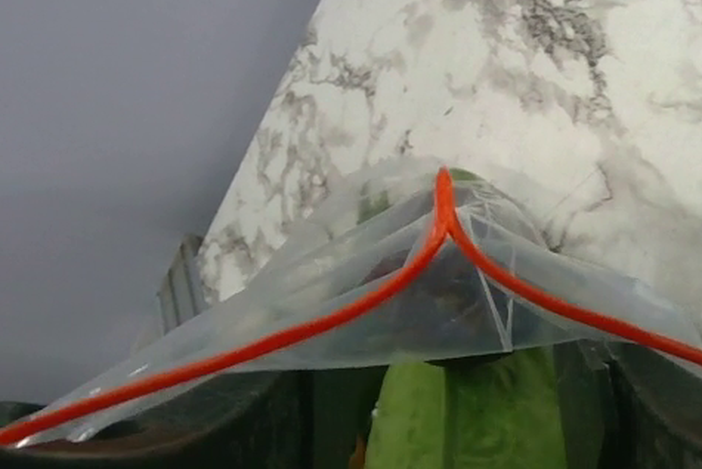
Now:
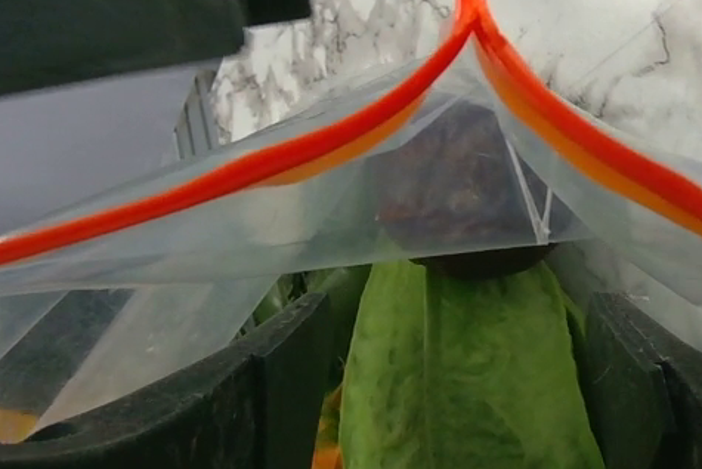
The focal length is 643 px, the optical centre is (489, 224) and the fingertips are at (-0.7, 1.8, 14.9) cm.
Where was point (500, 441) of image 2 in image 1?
out of view
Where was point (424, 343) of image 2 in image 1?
[441, 428]
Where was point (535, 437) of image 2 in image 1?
out of view
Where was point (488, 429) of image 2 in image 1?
out of view
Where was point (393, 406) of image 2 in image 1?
out of view
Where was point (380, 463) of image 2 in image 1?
out of view
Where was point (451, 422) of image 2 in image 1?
out of view
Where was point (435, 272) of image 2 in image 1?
[448, 367]
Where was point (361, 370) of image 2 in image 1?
[382, 445]
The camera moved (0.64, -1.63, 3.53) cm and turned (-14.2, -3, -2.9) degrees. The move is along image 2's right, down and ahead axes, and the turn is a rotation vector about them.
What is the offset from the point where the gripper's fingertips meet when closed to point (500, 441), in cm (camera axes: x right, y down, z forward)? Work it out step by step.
Same point in image 1: out of view, so can't triangulate
Depth ~ 13.0 cm
Right of the camera = (x - centre x) * depth / focal length = (500 - 489) * 13.0 / 643 = 0.2 cm
Down from the camera = (y - centre y) * depth / focal length = (441 - 224) * 13.0 / 643 = 4.4 cm
From the fingertips = (right, down, depth) - fingertips = (0.2, 4.4, 13.0) - (-0.7, 1.8, 14.9) = (0.9, 2.6, -1.9) cm
Between the fingers? maybe
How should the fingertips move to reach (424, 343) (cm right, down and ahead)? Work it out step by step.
Same point in image 1: (441, 428)
Lens distortion: small
With the camera's turn undone = (441, 428) rotated by (14.2, 3, 2.9) degrees = (470, 260)
Parallax in y = 260 - 343 = -83 px
Pixels from centre = 260 - 224 = 36 px
Depth = (focal length * move down - pixels from centre * move ahead) / parallax = (643 * (-1.63) - 36 * 3.53) / (-83) = (-1048.09 - 127.08) / (-83) = -1175.17 / (-83) = 14.2 cm
Right of the camera = (x - centre x) * depth / focal length = (424 - 489) * 14.2 / 643 = -1.4 cm
Down from the camera = (y - centre y) * depth / focal length = (343 - 224) * 14.2 / 643 = 2.6 cm
From the fingertips = (right, down, depth) - fingertips = (-1.4, 2.6, 14.2) - (-0.7, 1.8, 14.9) = (-0.7, 0.8, -0.7) cm
Between the fingers? yes
